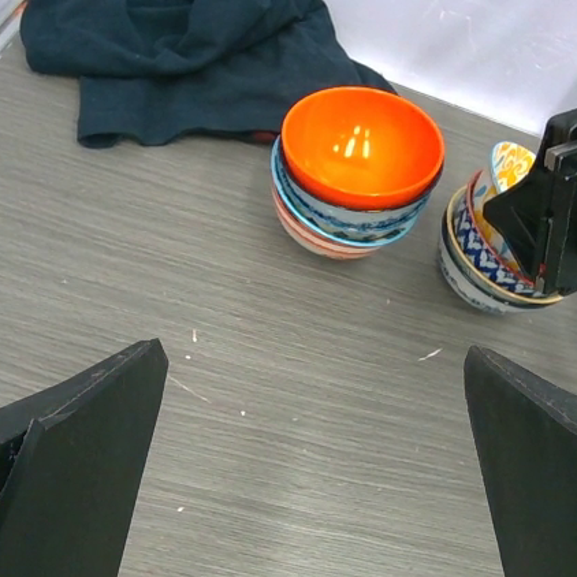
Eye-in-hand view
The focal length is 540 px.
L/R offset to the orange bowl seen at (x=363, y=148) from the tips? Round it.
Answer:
3cm to the right
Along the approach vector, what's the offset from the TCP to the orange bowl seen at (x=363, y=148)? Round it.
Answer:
roughly 25cm
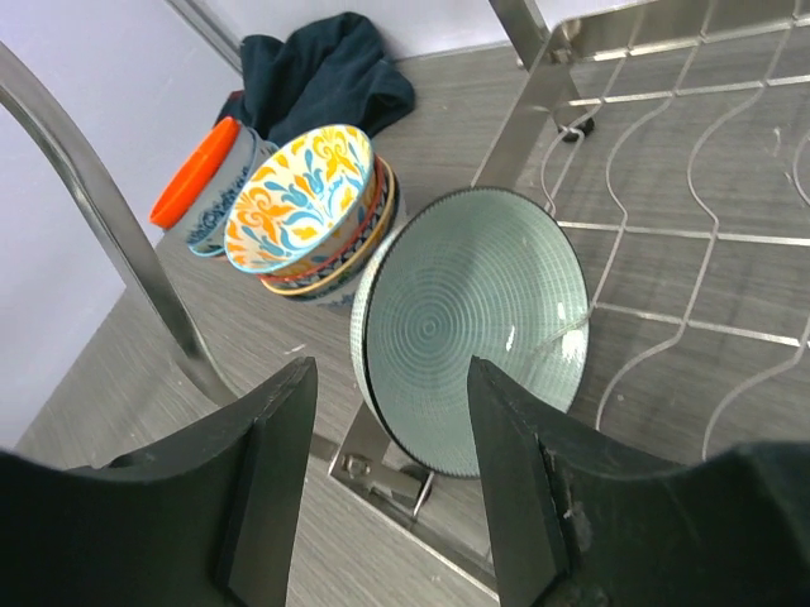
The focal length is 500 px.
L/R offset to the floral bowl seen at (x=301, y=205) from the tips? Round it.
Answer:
7cm to the left
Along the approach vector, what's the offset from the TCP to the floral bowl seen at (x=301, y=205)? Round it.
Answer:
roughly 22cm
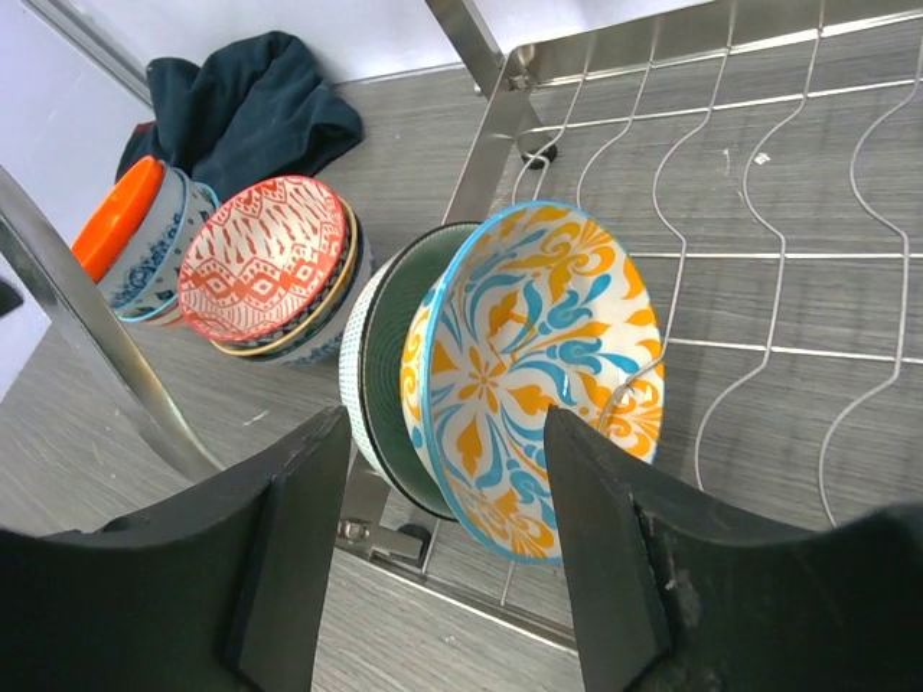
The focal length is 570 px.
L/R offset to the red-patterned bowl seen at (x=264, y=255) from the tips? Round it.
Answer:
13cm to the left
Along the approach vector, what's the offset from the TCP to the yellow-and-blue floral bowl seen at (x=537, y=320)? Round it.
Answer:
roughly 7cm
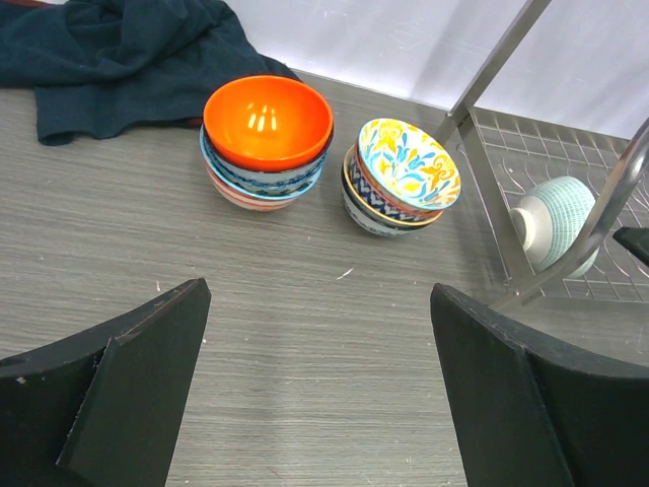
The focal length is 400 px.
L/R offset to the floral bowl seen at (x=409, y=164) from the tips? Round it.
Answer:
10cm to the right
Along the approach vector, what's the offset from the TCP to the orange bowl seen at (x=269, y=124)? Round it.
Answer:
roughly 24cm
